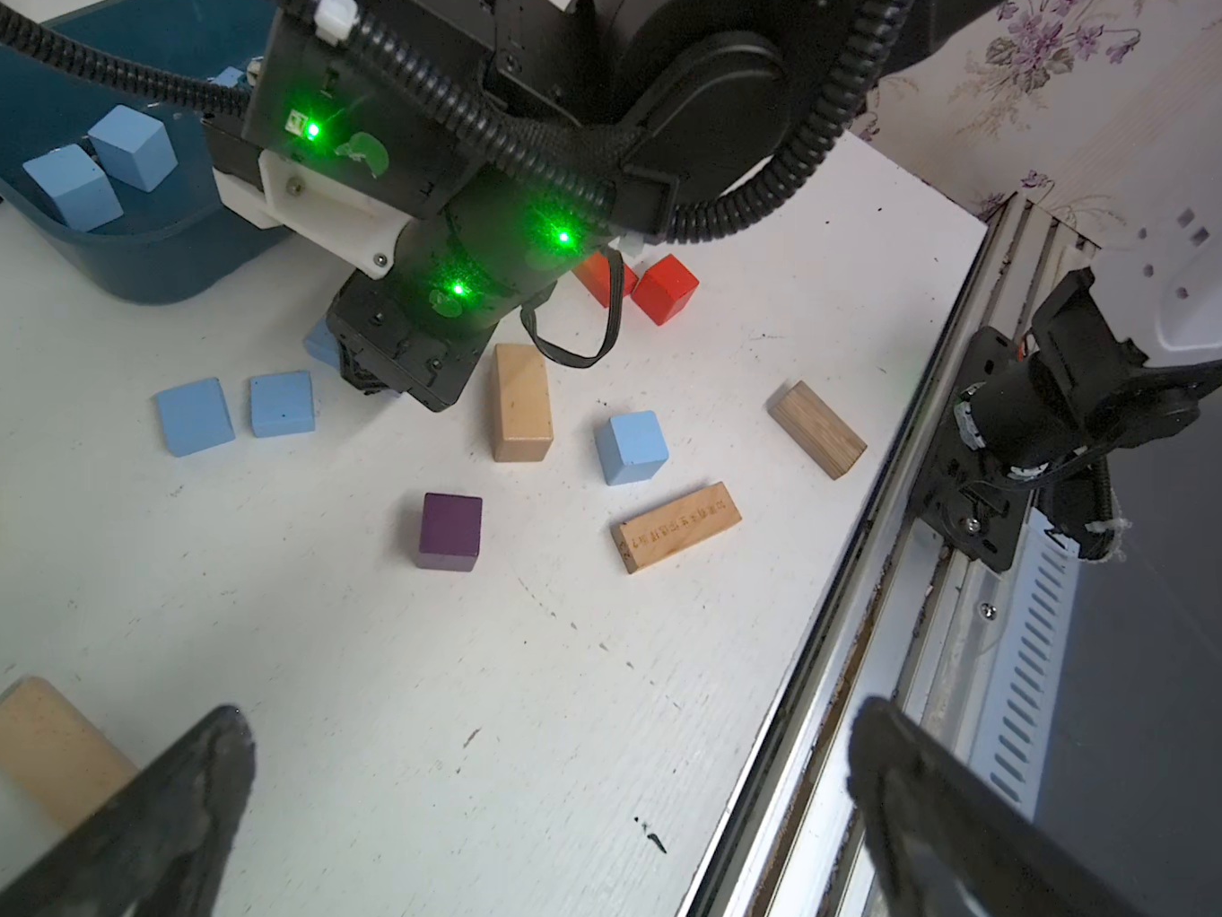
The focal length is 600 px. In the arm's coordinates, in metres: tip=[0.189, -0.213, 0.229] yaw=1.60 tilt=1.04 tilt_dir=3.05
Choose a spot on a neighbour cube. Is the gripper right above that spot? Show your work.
Neighbour cube: pixel (449, 548)
Where the gripper would land: (460, 774)
Offset right in the image: about -0.014 m
Offset up in the image: about 0.088 m
Image right, in the arm's axes = (cos(yaw), sin(yaw)) = (cos(1.60), sin(1.60)) = (-0.029, 1.000)
Image up, in the arm's axes = (-sin(yaw), cos(yaw)) = (-1.000, -0.029)
Move = offset right * image right + offset up * image up = -0.014 * (-0.029, 1.000) + 0.088 * (-1.000, -0.029) = (-0.088, -0.017) m
Goal = tip + move = (0.189, -0.213) + (-0.088, -0.017) = (0.101, -0.230) m
Length of the move = sqrt((-0.088)^2 + (-0.017)^2) = 0.090 m
Lined up (within 0.02 m)? 0.090 >= 0.02, so no
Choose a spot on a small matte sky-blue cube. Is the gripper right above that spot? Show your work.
Small matte sky-blue cube: pixel (628, 440)
Where the gripper would land: (460, 774)
Offset right in the image: about 0.082 m
Offset up in the image: about 0.154 m
Image right, in the arm's axes = (cos(yaw), sin(yaw)) = (cos(1.60), sin(1.60)) = (-0.029, 1.000)
Image up, in the arm's axes = (-sin(yaw), cos(yaw)) = (-1.000, -0.029)
Move = offset right * image right + offset up * image up = 0.082 * (-0.029, 1.000) + 0.154 * (-1.000, -0.029) = (-0.156, 0.078) m
Goal = tip + move = (0.189, -0.213) + (-0.156, 0.078) = (0.033, -0.135) m
Length of the move = sqrt((-0.156)^2 + 0.078^2) = 0.174 m
Lined up (within 0.02 m)? 0.174 >= 0.02, so no
